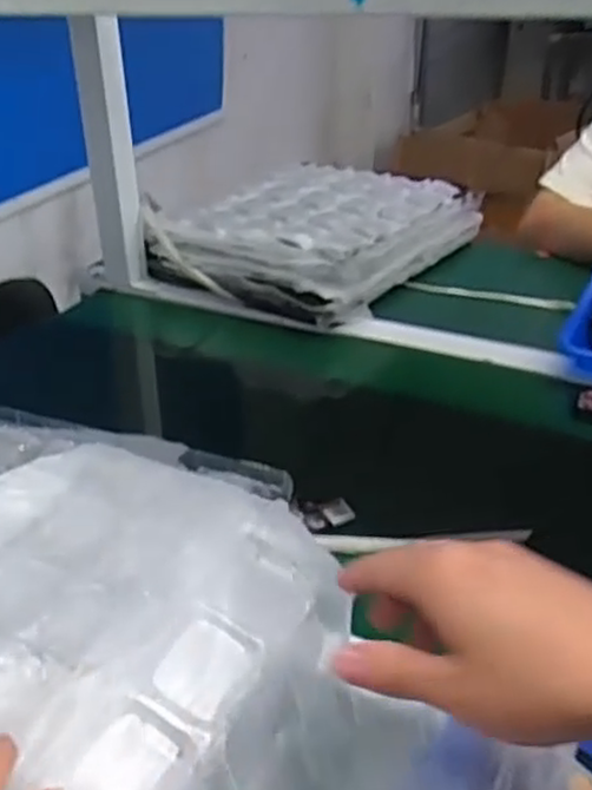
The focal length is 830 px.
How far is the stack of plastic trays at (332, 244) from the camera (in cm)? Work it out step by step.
Edges: (141, 206), (470, 242)
True size ~ 40.6 cm
Apparent size = sqrt((470 - 141)**2 + (242 - 206)**2) = 331 px
Distance from the camera = focal length * true size / apparent size = 830 * 40.6 / 331 = 101.8 cm
